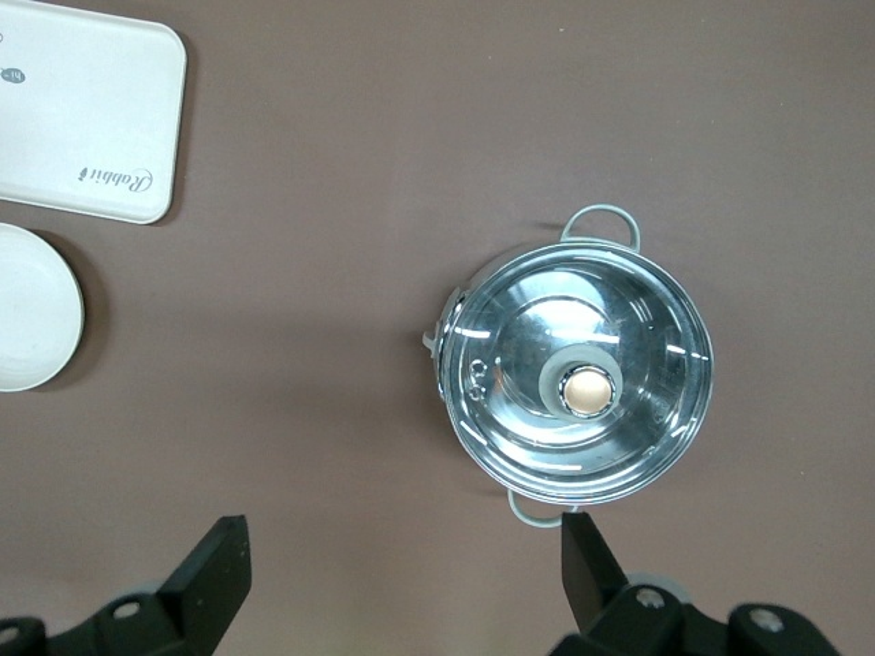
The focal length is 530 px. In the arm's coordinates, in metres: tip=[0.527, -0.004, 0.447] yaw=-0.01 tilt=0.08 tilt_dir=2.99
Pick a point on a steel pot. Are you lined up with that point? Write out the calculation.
Steel pot: pixel (572, 356)
Spot straight below the gripper: (453, 356)
Gap right in the image: about 0.102 m
Gap up in the image: about 0.008 m
Image right, in the arm's axes = (cos(yaw), sin(yaw)) = (cos(-0.01), sin(-0.01)) = (1.000, -0.010)
Image up, in the arm's axes = (-sin(yaw), cos(yaw)) = (0.010, 1.000)
Move = gap right * image right + gap up * image up = 0.102 * (1.000, -0.010) + 0.008 * (0.010, 1.000) = (0.102, 0.007) m
New position = tip + move = (0.527, -0.004) + (0.102, 0.007) = (0.629, 0.003) m
Length of the move = sqrt(0.102^2 + 0.007^2) = 0.102 m
Lined up (within 0.02 m)? 0.102 >= 0.02, so no
